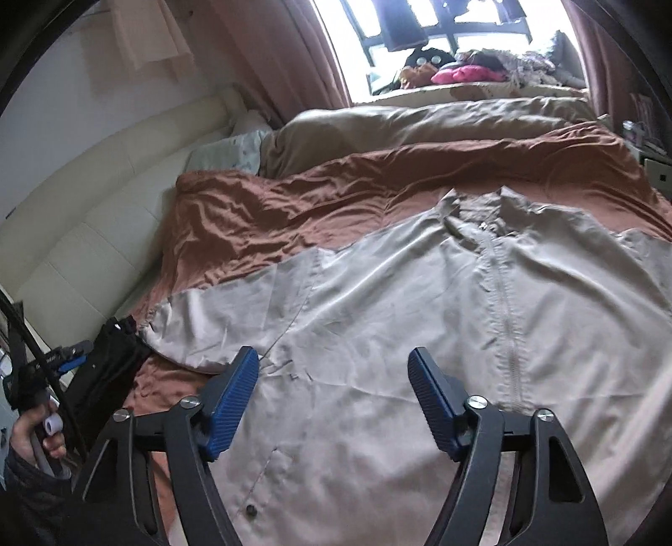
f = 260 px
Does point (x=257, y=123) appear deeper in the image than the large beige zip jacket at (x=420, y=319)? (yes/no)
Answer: Yes
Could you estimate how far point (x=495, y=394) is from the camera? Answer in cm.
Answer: 22.9 cm
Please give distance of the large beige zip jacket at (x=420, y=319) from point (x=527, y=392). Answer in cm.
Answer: 19.0 cm
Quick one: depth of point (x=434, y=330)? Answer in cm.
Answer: 33.8 cm
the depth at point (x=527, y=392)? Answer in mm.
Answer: 208 mm
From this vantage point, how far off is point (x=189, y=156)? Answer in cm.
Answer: 118.4 cm
